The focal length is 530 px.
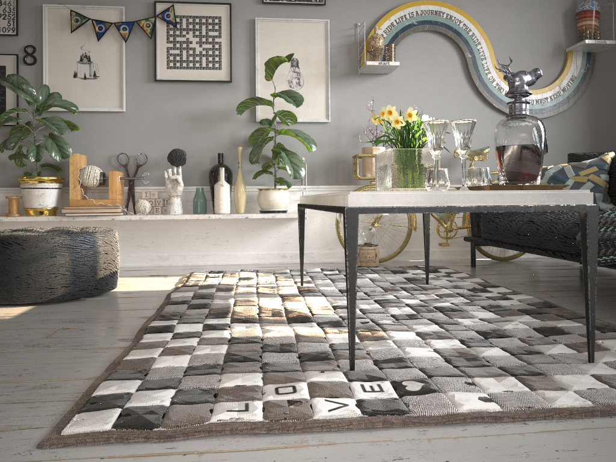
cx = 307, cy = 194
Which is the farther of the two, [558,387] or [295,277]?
[295,277]

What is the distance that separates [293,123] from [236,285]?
5.14ft

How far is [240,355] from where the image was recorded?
62.2 inches

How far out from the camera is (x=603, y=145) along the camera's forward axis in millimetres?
4428

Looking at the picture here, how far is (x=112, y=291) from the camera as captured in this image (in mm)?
2882

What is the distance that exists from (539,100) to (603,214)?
2.20 m

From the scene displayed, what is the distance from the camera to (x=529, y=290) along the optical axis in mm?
2785

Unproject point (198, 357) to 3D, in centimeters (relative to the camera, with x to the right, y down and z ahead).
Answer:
(-32, 48, 157)

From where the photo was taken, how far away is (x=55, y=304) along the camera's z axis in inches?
99.5

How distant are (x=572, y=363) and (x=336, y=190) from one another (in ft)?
9.02

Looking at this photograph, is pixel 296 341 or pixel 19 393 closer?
pixel 19 393

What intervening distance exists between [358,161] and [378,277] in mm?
1056

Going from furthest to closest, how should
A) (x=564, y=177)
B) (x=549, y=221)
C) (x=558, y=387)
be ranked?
(x=564, y=177) > (x=549, y=221) > (x=558, y=387)

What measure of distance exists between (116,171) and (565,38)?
12.2ft

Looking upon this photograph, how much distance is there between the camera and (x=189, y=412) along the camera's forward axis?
45.4 inches

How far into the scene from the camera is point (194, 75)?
405cm

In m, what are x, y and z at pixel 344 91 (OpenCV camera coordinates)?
(0.29, -0.81, 4.20)

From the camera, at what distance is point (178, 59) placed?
4.04m

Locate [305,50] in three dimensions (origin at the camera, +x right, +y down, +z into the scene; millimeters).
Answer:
(-16, -1120, 4144)

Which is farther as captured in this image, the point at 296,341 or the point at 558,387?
the point at 296,341

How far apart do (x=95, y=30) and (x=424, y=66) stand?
2.53 m

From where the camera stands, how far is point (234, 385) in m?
1.33

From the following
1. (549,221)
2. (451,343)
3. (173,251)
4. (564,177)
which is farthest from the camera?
(173,251)
